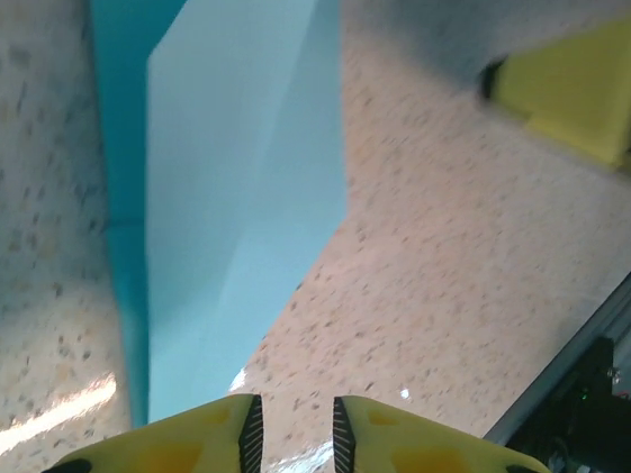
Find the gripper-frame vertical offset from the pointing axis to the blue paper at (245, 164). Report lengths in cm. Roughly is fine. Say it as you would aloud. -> Up: three centimetres
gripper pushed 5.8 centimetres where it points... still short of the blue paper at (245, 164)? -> Yes
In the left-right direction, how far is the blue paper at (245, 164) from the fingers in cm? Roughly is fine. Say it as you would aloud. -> Left: two centimetres
